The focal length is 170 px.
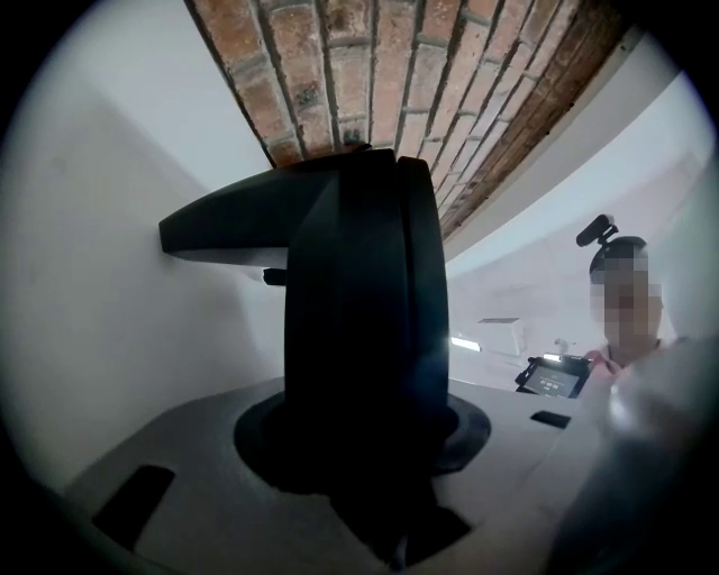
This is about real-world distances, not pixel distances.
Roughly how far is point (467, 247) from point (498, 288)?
2.341 m

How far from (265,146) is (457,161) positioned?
0.438m

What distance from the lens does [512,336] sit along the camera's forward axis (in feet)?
6.450

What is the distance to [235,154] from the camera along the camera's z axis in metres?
0.136

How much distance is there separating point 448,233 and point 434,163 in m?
0.627

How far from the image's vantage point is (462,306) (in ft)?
10.845

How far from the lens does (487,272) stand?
8.141 feet

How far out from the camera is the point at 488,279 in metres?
2.492

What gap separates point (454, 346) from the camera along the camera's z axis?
3.972 meters

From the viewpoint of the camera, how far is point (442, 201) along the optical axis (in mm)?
534

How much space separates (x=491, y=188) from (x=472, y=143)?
313 mm

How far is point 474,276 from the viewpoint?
2.792 m

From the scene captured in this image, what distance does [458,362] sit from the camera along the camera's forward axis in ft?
12.495

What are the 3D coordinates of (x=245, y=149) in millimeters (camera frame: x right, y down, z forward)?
(-146, -172, 156)

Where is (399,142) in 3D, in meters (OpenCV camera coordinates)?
(0.077, -0.280, 0.268)

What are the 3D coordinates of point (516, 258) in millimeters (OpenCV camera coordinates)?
(2183, -370, 1859)
